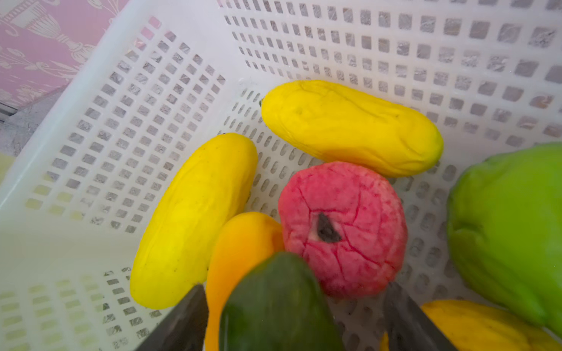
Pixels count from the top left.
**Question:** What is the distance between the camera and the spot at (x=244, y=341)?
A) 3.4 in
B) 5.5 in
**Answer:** A

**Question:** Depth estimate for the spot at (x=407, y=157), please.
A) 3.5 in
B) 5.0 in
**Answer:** B

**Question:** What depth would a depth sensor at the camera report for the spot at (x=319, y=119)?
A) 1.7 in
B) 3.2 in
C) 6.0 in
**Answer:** C

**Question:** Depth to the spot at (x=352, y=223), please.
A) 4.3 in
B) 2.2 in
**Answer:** A

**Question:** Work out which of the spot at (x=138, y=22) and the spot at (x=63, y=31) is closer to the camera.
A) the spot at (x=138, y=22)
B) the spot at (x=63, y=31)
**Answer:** A

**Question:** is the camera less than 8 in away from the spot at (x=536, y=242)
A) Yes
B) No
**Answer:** A

